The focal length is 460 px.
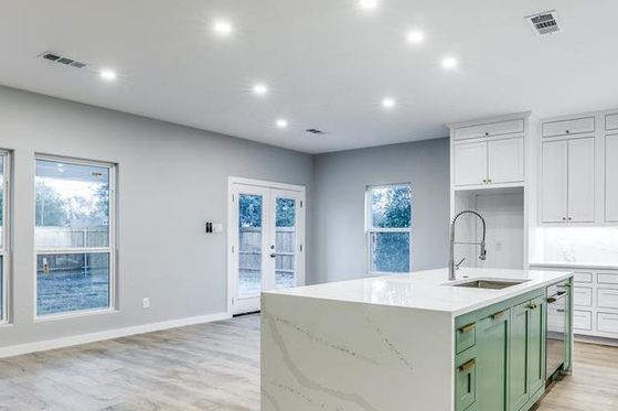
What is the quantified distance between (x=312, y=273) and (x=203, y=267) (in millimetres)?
2331

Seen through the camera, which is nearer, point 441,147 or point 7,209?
point 7,209

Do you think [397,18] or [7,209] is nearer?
[397,18]

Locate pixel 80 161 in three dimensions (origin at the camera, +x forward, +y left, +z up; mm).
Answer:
(5974, 2643, 491)

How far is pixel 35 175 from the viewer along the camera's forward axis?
5.60 m

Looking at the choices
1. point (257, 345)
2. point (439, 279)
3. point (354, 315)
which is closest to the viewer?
point (354, 315)

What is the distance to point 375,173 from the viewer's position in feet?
25.8

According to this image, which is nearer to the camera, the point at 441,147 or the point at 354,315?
the point at 354,315

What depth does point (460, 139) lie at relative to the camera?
605cm

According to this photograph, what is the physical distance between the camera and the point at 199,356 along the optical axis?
4.90 meters

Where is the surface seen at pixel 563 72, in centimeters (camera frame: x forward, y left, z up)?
(409, -234, 123)

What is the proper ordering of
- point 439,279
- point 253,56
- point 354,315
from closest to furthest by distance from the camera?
point 354,315 → point 439,279 → point 253,56

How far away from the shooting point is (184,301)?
671cm

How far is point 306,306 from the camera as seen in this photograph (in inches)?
95.0

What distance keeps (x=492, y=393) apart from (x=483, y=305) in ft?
1.71

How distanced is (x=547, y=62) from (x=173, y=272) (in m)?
5.23

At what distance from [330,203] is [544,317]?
5618mm

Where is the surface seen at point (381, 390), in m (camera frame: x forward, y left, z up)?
(2.07, -0.34, -0.86)

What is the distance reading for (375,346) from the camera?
2114 millimetres

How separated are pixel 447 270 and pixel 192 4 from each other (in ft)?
8.70

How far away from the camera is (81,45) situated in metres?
4.15

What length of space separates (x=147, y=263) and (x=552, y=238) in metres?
5.33

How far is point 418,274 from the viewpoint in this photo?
3.40 metres
